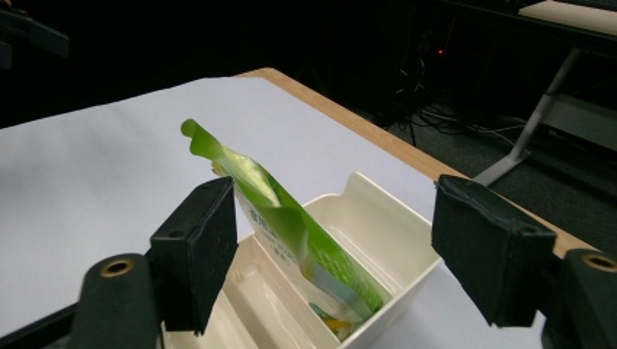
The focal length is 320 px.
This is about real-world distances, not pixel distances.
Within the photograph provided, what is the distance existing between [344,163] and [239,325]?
0.906 ft

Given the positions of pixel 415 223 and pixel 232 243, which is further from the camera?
pixel 415 223

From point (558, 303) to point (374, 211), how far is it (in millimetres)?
262

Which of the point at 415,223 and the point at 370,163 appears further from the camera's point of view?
the point at 370,163

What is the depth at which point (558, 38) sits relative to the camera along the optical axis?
859 mm

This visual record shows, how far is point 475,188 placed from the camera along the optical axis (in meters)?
0.087

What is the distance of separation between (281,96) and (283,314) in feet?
1.487

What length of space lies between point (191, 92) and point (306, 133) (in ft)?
0.876

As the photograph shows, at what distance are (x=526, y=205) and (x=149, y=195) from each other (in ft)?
5.114

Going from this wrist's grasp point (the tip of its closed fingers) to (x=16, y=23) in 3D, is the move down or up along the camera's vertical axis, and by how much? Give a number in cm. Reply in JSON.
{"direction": "up", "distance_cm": 16.8}

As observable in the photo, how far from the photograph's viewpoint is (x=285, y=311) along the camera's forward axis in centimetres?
29.8

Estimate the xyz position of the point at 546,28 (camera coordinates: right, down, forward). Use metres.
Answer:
(0.657, -0.403, 0.866)

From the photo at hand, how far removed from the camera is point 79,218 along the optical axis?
0.378 metres

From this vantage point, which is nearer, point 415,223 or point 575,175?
point 415,223

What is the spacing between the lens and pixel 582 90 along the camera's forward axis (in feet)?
4.620

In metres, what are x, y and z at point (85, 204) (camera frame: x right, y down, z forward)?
(-0.281, 0.038, 0.396)

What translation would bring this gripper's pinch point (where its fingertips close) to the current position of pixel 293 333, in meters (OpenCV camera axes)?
(-0.022, 0.136, 0.170)

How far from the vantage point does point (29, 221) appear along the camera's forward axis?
370mm

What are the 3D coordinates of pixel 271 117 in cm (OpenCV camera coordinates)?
(-6.7, -10.5, 57.9)

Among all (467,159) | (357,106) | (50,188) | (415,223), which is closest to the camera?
(415,223)

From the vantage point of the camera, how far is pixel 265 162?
478 mm

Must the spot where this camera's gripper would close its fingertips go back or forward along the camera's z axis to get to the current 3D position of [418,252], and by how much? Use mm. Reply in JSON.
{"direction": "forward", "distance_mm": 180}

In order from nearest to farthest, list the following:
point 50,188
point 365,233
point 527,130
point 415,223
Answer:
point 415,223 → point 365,233 → point 50,188 → point 527,130

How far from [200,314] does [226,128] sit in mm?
501

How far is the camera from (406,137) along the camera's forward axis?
178.0 cm

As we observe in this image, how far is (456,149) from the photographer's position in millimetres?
1718

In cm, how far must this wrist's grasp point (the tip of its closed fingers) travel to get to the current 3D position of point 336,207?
25.0
